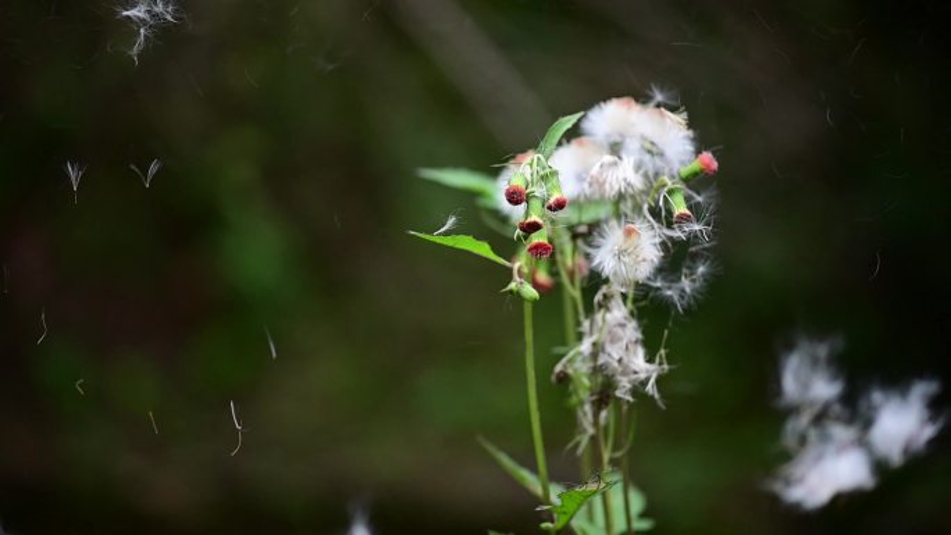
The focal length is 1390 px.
length (the cluster of red buds seen at (x=535, y=202)):
0.024 metres
the green leaf seen at (x=465, y=245) len:
0.026 metres
gripper opening for the flower head seen at (x=615, y=349):
0.025 metres
width of the cluster of red buds seen at (x=535, y=202):
0.014 metres
the flower stem seen at (x=534, y=405) measured width:
0.002 metres
direct distance the cluster of red buds seen at (x=535, y=202)–the green leaf seen at (x=465, y=245):
0.020 metres
